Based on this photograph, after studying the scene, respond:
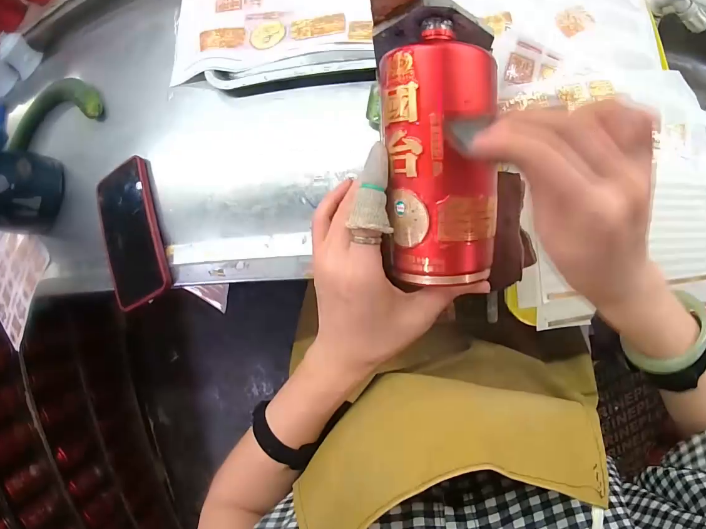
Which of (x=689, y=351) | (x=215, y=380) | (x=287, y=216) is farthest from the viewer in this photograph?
(x=215, y=380)

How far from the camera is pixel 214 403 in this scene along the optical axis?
3.581 ft

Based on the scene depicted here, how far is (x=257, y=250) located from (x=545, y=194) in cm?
28.3

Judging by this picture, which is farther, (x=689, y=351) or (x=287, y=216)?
(x=287, y=216)

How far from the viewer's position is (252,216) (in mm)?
378

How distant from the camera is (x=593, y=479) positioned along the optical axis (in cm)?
14.9

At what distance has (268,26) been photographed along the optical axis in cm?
37.4

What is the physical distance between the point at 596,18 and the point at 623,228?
14.03 inches

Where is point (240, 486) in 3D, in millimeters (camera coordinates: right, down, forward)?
(-111, 198, 299)

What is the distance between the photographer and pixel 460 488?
19.4cm

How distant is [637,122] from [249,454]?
0.389m

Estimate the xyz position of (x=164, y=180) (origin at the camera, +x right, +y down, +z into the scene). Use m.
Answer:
(-0.220, -0.098, 0.399)

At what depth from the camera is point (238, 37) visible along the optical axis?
375 mm

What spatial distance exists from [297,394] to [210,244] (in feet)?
0.609

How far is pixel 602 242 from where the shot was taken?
165mm

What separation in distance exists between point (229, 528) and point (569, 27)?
616 millimetres

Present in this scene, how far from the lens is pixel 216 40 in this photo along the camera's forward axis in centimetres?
37.4

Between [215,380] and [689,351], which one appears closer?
[689,351]

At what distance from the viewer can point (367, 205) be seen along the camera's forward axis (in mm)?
248

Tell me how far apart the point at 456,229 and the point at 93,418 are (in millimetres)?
1147

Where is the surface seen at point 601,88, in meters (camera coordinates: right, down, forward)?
(0.259, -0.202, 0.324)

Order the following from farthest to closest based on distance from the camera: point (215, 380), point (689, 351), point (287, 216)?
point (215, 380)
point (287, 216)
point (689, 351)
